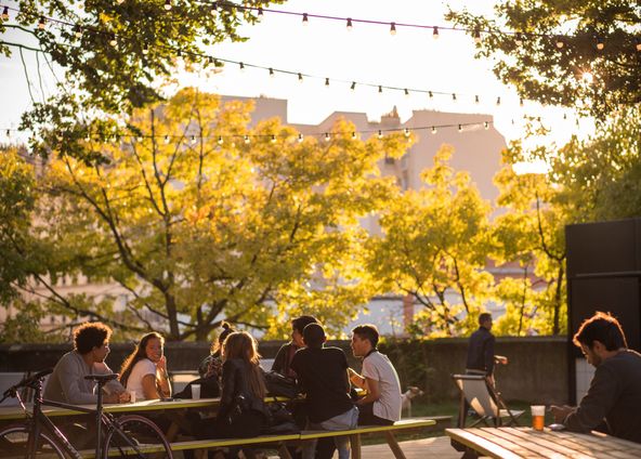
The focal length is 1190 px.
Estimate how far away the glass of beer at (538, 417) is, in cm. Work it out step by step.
Edge pixels: (537, 404), (537, 430)
Physical size ≈ 17.5 cm
Apparent size = 430 - 404 = 26 px
Distance from the camera = focal length × physical size / apparent size = 1190 × 17.5 / 26 = 801.0 cm
